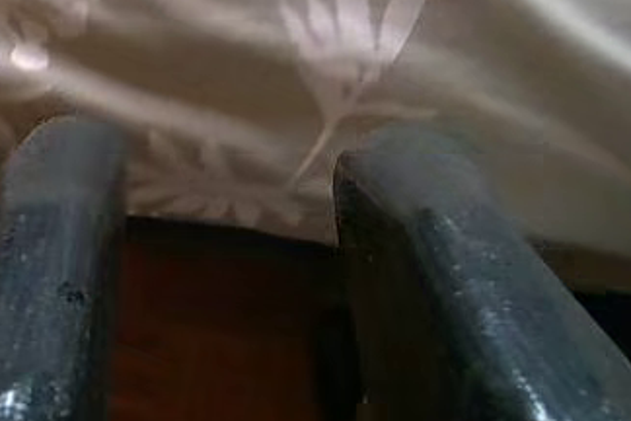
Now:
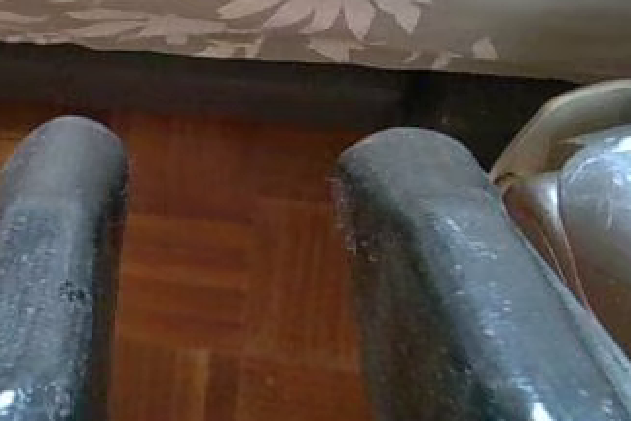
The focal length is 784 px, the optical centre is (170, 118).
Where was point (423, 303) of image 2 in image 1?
on the gripper
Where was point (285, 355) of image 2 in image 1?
out of view
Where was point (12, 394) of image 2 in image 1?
on the gripper
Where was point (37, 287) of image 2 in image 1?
on the gripper
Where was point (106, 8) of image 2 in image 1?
hidden
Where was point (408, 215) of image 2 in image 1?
on the gripper
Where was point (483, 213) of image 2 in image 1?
on the gripper
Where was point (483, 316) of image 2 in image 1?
on the gripper
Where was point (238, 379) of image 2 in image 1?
out of view
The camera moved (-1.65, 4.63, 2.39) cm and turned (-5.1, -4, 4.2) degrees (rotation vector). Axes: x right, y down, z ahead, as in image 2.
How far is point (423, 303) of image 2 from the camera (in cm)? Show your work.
Same point in image 1: it moves with the camera, so can't triangulate
Depth by eye ≈ 6.7 cm
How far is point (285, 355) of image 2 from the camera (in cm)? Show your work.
Same point in image 1: out of view, so can't triangulate
Depth by eye ≈ 60.7 cm
